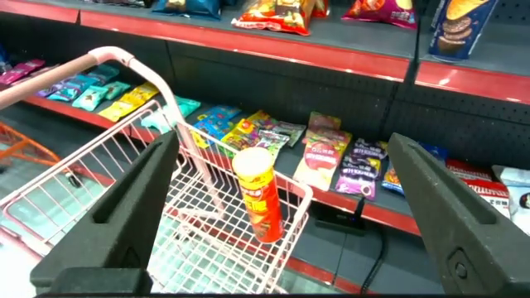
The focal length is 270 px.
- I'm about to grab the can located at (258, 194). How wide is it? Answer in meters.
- The can located at (258, 194) measures 0.064 m across.
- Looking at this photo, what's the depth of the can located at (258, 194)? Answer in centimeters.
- Along the camera's viewing axis, the can located at (258, 194) is 46.4 cm out.
